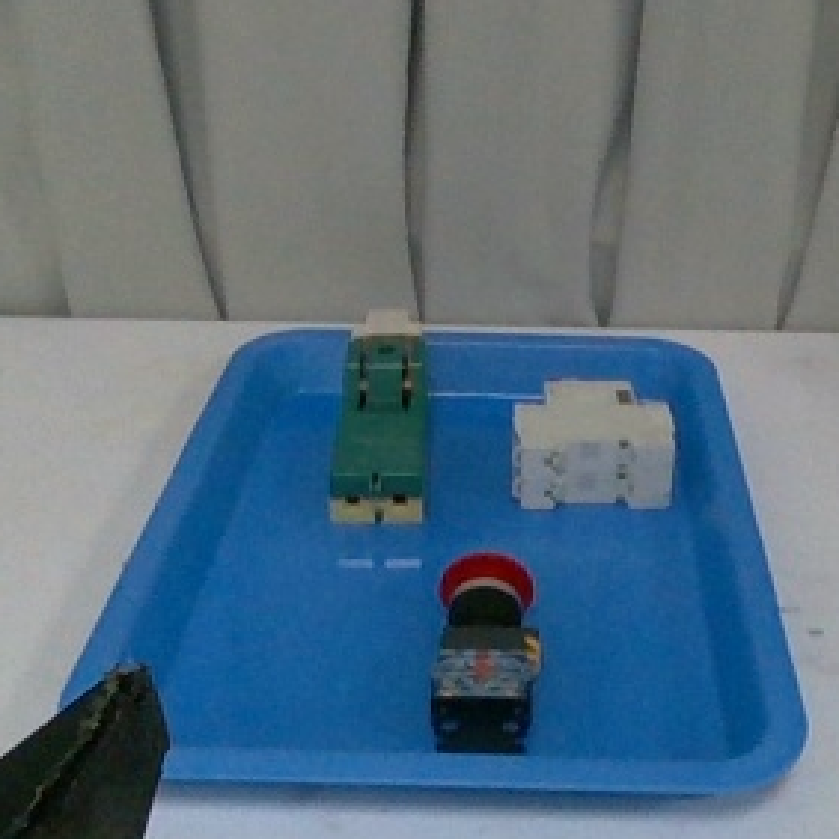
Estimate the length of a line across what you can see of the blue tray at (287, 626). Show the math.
True size ≈ 26.3 cm
Opposite edges: (132, 554), (766, 568)
Size in the image = √((766 − 132)² + (568 − 554)²) = 634 px
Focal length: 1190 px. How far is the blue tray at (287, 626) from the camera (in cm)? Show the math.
Depth = focal length × true size ÷ size in the image = 1190 × 26.3 ÷ 634 = 49.4 cm
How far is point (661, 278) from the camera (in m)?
0.72
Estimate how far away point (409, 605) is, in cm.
51.7
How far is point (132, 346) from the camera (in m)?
0.72
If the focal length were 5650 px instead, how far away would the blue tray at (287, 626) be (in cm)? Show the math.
Depth = focal length × true size ÷ size in the image = 5650 × 26.3 ÷ 634 = 234.4 cm
